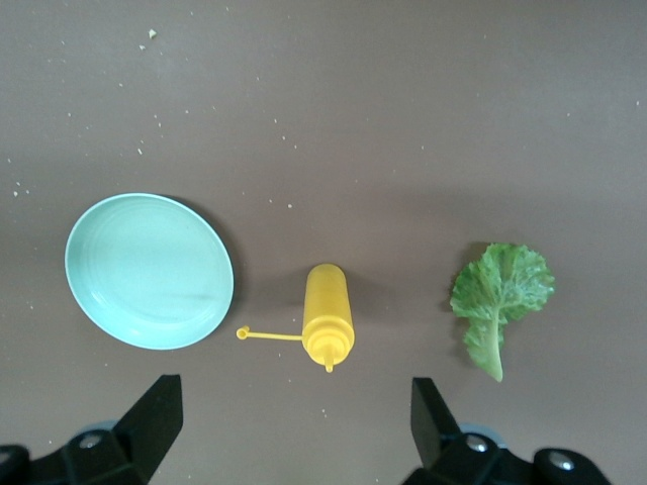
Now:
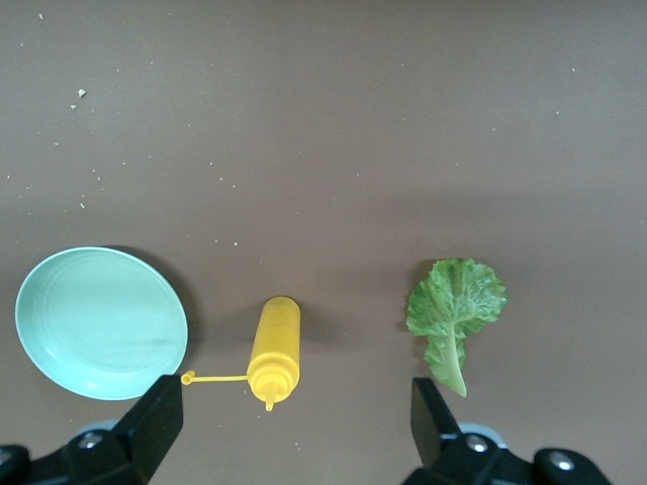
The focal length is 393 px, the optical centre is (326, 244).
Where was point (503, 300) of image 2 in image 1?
[551, 290]
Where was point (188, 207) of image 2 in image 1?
[246, 163]
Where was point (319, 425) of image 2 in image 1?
[349, 395]
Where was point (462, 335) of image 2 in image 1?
[504, 321]
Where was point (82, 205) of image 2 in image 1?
[140, 151]
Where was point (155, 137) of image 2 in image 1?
[221, 88]
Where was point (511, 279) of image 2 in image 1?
[561, 270]
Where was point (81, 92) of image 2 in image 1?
[151, 33]
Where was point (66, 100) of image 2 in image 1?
[135, 40]
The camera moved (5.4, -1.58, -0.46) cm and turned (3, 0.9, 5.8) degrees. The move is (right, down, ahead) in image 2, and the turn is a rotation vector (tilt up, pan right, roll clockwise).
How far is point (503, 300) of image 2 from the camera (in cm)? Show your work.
Match in image 1: (551, 290)
Lens distortion: small
With the camera's turn undone = (551, 290) rotated by (-3, -0.9, -5.8) degrees = (549, 288)
Parallax in x = 549 - 503 = 46 px
Pixels from centre = 549 - 326 = 223 px
Depth = (focal length * move right - pixels from centre * move ahead) / parallax = (393 * 5.4 - 223 * (-0.46)) / 46 = (2122.2 - (-102.58)) / 46 = 2224.78 / 46 = 48.4 cm
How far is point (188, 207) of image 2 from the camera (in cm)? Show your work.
Match in image 1: (246, 163)
Lens distortion: small
With the camera's turn undone = (246, 163) rotated by (-3, -0.9, -5.8) degrees = (234, 193)
Parallax in x = 234 - 188 = 46 px
Pixels from centre = 234 - 326 = -92 px
Depth = (focal length * move right - pixels from centre * move ahead) / parallax = (393 * 5.4 - (-92) * (-0.46)) / 46 = (2122.2 - 42.32) / 46 = 2079.88 / 46 = 45.2 cm
